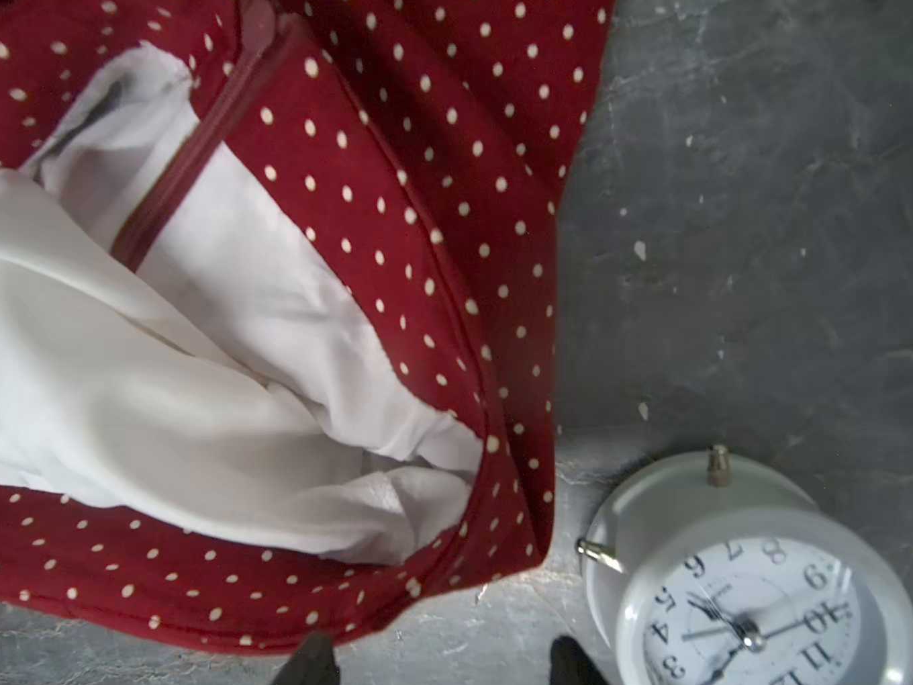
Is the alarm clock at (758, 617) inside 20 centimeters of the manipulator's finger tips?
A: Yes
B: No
A
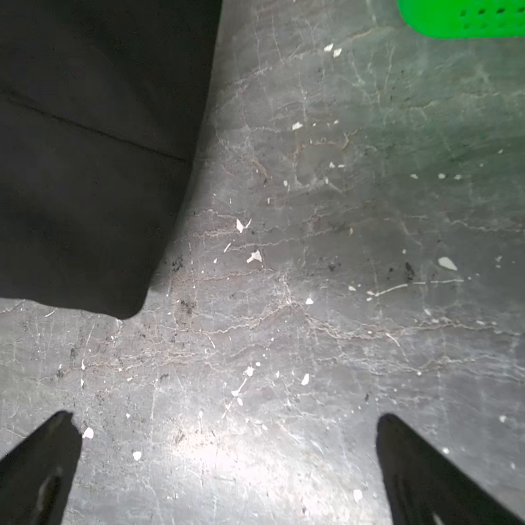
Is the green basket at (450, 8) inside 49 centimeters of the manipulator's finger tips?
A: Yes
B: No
A
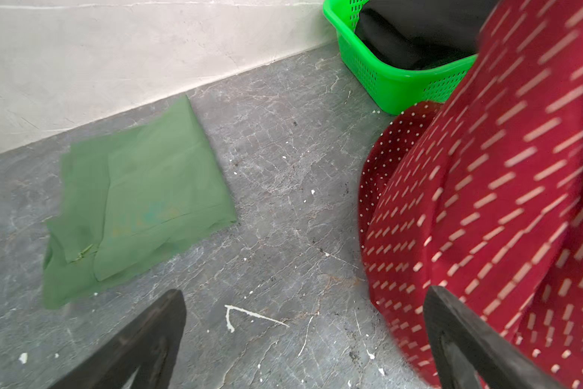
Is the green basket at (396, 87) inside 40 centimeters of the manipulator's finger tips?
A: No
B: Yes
B
